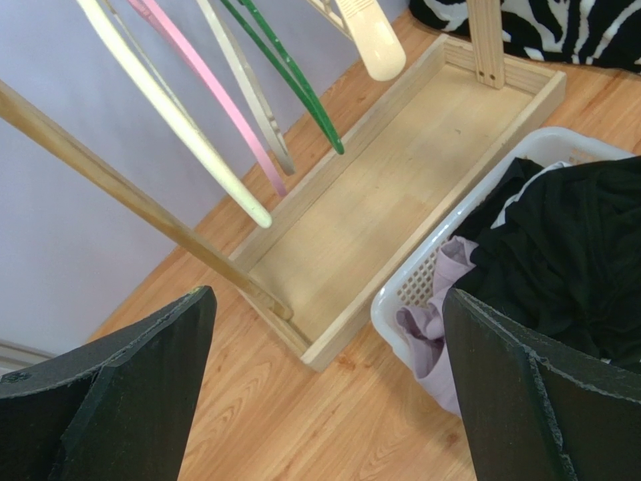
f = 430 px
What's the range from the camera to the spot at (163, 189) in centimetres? 76.6
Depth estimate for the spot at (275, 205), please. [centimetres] 79.6
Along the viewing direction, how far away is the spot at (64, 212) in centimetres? 67.4
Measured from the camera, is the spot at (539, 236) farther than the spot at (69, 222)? No
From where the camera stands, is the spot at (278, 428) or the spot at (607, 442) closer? spot at (607, 442)
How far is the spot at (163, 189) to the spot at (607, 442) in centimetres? 78.2
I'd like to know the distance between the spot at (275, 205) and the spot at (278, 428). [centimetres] 38.0
